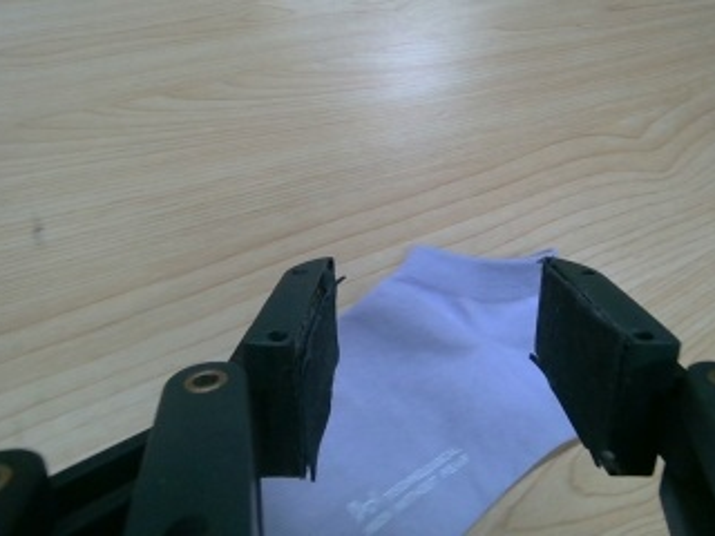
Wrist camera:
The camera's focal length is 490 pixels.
Checking: how far is the spot at column 651, row 264 from my camera right now (millimeters)? Digits only.
208
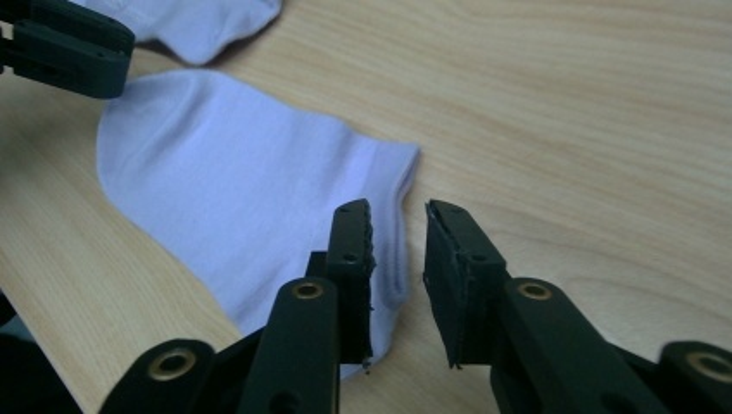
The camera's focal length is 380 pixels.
Checking: how far is the spot at column 401, row 228 from my camera right now (millimeters)? Digits only.
117
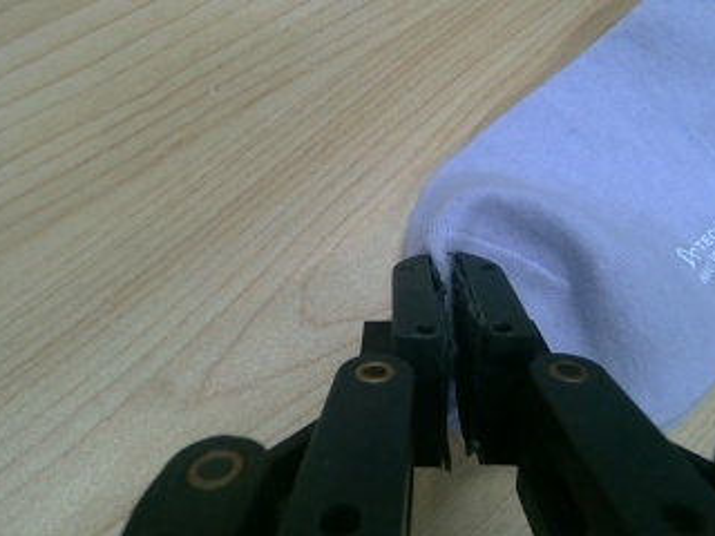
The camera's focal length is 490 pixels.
Checking: how far is the spot at column 70, row 34 from my camera right now (millimeters)? Digits only.
139
